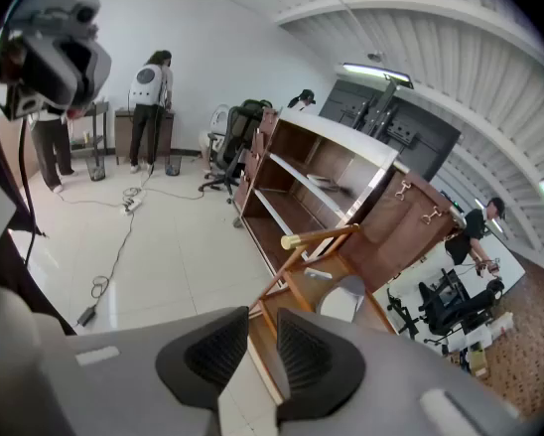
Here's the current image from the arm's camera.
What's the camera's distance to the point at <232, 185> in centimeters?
about 189.2 cm

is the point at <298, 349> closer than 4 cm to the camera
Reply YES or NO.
NO

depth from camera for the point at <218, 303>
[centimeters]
about 83.1 cm

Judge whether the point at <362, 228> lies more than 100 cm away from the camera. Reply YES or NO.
NO

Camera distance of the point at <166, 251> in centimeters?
about 95.1 cm

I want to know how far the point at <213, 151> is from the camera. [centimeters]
about 152.9 cm

